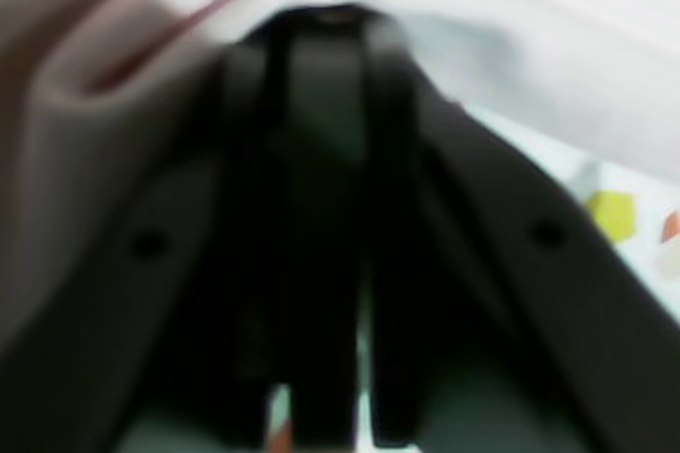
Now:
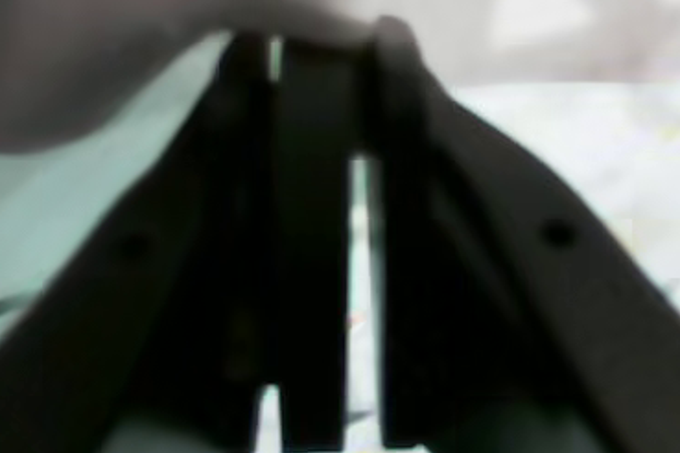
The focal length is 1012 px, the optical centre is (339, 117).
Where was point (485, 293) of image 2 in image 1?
on the gripper
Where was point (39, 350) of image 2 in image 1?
on the gripper
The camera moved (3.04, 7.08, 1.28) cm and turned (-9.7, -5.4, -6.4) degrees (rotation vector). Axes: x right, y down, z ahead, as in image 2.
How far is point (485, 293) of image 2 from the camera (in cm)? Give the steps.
Same point in image 1: it moves with the camera, so can't triangulate
Depth ~ 8.0 cm
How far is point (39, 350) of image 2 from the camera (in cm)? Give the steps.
Same point in image 1: it moves with the camera, so can't triangulate
Depth ~ 7.2 cm
